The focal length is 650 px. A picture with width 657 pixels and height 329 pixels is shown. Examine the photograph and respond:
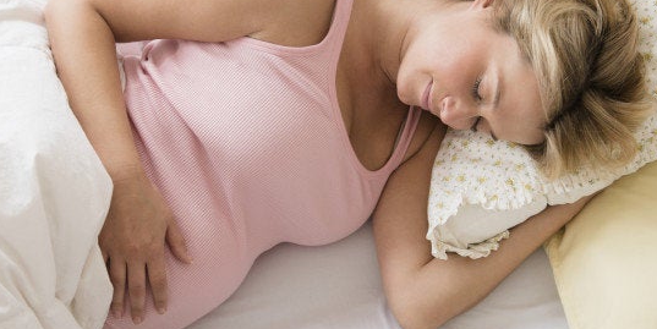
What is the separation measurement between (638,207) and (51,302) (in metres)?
0.95

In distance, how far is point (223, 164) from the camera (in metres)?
1.06

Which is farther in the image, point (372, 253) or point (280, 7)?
point (372, 253)

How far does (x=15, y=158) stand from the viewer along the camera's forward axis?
32.9 inches

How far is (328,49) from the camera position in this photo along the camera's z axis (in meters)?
1.10

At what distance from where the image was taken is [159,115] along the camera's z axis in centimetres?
109

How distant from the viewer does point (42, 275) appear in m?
0.85

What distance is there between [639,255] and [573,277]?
0.12 meters

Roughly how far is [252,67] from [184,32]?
0.13 meters

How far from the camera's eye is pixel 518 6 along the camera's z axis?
1.05 meters

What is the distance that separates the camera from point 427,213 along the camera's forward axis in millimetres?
1214

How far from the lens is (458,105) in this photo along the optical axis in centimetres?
105

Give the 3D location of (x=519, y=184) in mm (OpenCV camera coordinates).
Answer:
(330, 34, 1123)

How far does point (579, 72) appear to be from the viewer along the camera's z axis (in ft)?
3.37

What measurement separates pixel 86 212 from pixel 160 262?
18 centimetres

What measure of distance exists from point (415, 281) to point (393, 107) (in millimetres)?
346

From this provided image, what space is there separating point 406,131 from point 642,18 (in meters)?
0.46

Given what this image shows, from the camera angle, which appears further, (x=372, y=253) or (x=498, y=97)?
(x=372, y=253)

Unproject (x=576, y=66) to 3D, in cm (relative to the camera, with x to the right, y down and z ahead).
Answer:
(39, -15, 102)

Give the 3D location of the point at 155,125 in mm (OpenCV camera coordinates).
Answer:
(-289, -66, 1082)

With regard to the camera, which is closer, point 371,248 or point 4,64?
point 4,64
